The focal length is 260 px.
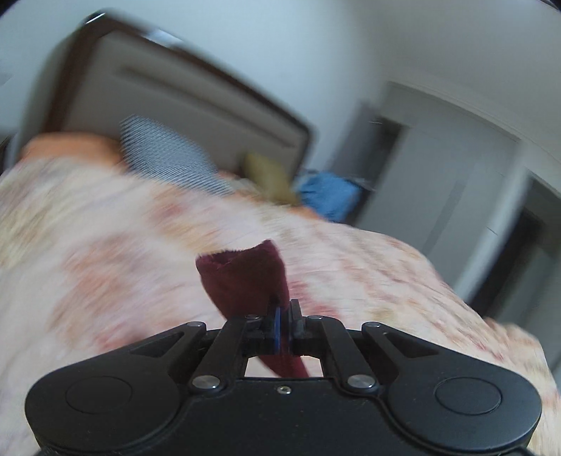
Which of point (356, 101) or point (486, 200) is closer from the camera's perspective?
point (486, 200)

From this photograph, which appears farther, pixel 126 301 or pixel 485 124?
pixel 485 124

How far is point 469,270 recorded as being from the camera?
217.9 cm

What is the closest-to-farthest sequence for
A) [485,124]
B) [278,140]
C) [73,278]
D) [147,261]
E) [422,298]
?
[73,278], [147,261], [422,298], [278,140], [485,124]

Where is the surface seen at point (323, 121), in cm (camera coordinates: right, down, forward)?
(41.2, -102.3, 236.9)

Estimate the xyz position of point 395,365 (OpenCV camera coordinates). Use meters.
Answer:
(0.033, 0.039, 0.063)

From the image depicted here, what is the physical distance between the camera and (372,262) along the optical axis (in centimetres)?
104.4

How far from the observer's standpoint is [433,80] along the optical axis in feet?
7.973

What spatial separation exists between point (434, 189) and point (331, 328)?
2884 mm

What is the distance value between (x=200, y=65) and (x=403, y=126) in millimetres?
2442

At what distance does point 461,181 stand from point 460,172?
0.105 metres

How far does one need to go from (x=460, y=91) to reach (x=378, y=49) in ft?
3.499

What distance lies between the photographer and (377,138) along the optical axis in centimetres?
320.8

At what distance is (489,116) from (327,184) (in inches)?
82.89

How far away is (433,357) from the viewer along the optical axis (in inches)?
2.45

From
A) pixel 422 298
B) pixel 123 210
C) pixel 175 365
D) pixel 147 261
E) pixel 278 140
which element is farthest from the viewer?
pixel 278 140

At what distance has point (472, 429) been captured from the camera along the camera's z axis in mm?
32

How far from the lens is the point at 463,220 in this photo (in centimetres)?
225.1

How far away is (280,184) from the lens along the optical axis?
1.665m

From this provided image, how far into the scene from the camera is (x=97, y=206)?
1.244 ft

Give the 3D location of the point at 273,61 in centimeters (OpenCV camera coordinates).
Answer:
(-5.3, -120.9, 164.0)

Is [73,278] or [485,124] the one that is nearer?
[73,278]

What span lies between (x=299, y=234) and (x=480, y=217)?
2374 millimetres
